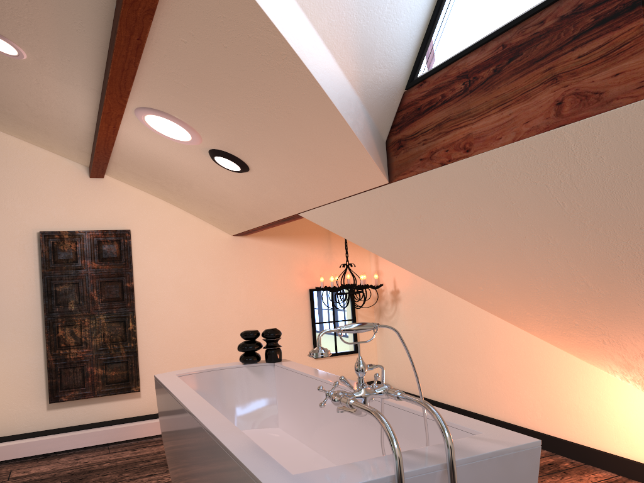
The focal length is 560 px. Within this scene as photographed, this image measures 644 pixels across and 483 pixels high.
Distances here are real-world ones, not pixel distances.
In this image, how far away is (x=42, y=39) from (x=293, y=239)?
293 centimetres

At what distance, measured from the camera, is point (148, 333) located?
4489mm

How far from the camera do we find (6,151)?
415 centimetres

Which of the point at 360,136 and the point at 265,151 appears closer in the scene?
the point at 360,136

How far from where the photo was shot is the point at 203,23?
184 cm

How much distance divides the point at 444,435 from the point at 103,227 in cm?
364

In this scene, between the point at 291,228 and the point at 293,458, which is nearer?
the point at 293,458

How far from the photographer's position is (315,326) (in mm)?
5066

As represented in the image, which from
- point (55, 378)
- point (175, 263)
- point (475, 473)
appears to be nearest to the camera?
point (475, 473)

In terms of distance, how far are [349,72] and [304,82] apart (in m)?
0.25

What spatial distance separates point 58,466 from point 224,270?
6.27ft

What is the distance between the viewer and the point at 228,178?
3339 mm

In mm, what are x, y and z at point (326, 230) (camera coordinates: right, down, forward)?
(44, -310, 5190)

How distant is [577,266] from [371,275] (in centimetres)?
342

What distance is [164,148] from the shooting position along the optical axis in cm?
324

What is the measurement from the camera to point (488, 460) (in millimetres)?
1544

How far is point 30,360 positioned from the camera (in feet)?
13.6

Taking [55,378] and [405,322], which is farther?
[405,322]

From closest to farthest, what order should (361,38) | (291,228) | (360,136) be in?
(361,38)
(360,136)
(291,228)

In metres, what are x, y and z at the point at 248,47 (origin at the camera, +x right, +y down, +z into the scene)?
(-0.25, -0.73, 1.88)

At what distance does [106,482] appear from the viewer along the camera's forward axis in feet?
11.1

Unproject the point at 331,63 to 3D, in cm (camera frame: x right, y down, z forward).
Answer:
(3, -73, 203)

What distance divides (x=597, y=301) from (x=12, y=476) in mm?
3595
